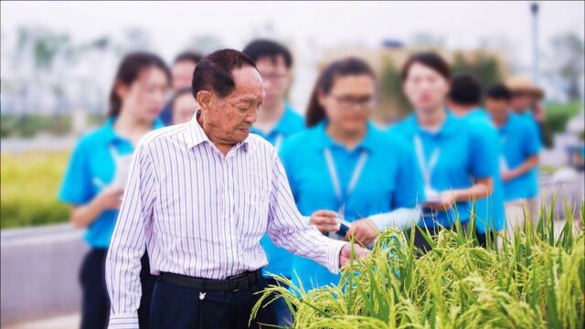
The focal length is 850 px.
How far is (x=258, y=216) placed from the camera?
107 inches

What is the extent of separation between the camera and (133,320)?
2600 mm

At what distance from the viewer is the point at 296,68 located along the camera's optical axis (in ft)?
33.0

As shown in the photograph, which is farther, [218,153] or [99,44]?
[99,44]

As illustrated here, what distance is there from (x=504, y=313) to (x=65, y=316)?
5.60 metres

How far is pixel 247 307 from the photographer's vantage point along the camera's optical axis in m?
2.69

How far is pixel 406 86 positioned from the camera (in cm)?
495

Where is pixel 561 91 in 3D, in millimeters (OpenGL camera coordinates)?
(4042, 1091, -12719)

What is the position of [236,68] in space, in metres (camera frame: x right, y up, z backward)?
(-0.17, 0.29, -2.59)

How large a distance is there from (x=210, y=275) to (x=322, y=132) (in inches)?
48.3

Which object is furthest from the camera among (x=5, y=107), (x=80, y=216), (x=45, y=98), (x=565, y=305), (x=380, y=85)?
(x=45, y=98)

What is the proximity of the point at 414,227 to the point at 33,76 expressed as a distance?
38.0ft

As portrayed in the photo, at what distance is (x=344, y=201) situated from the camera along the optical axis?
3482 mm

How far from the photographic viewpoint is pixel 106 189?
176 inches

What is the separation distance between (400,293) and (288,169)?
1.42 metres

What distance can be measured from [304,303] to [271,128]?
2.16 m

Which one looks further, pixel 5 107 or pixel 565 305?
pixel 5 107

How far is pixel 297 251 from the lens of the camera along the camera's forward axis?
289cm

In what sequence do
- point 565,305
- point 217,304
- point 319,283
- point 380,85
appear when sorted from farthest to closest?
point 380,85 → point 319,283 → point 217,304 → point 565,305

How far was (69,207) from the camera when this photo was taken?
32.7 feet

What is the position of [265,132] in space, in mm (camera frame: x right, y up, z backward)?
(-137, 160, -4309)

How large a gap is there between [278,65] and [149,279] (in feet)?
4.92

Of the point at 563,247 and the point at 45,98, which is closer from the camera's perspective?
the point at 563,247
